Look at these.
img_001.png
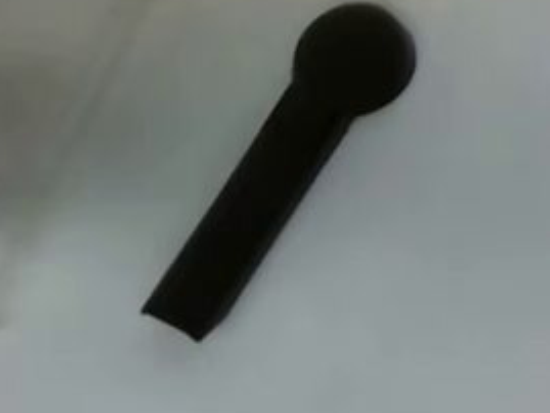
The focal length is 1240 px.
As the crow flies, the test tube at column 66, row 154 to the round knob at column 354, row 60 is 11.1 cm.
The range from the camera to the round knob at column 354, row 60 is 44.7 cm.
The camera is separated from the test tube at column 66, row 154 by 46.4 cm.
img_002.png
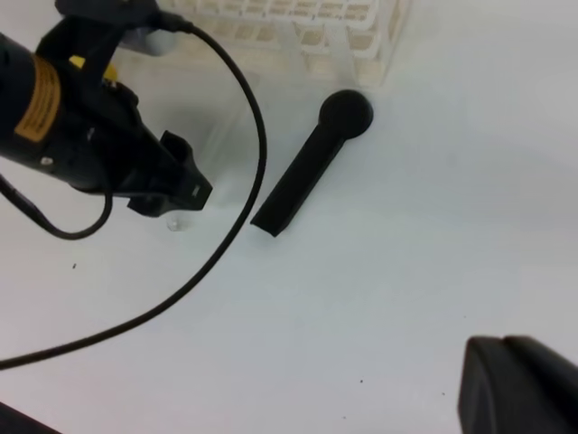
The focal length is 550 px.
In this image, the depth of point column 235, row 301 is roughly 41.1 cm.
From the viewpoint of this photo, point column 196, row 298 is 41.8 cm away.
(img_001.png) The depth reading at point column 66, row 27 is 49.0 cm.
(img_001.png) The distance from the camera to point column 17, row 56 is 48.9 cm.
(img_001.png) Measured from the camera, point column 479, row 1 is 46.4 cm away.
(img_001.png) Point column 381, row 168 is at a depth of 43.7 cm.
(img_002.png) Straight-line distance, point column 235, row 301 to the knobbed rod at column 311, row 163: 12.2 cm.
